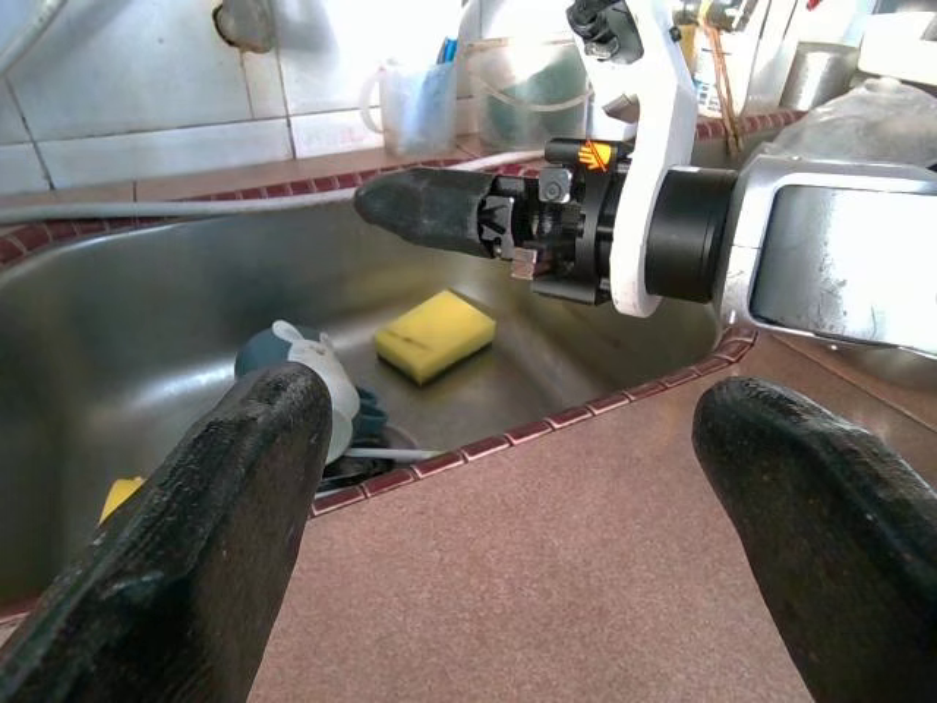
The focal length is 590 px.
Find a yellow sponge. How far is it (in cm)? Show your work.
Position in the image: (444, 328)
Edges: (391, 363), (477, 309)
Span in the image = √((477 − 391)² + (363 − 309)²) = 102 px
Physical span ≈ 9.6 cm
Depth = focal length × physical span ÷ span in the image = 590 × 9.6 ÷ 102 = 55.5 cm
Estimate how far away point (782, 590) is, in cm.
7.7
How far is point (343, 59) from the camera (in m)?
0.516
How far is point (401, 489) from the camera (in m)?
0.210
